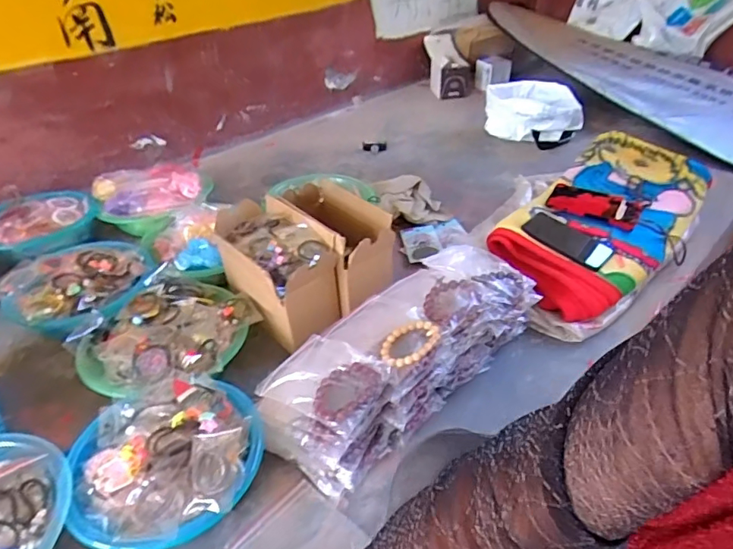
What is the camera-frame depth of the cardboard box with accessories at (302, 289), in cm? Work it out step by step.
Opposite edges: (229, 207), (330, 326)
True size across the line of sight ≈ 26.1 cm
Apparent size = √((330 - 229)² + (326 - 207)²) = 156 px
Focal length ≈ 510 px
Depth = focal length × true size / apparent size = 510 × 26.1 / 156 = 85.3 cm
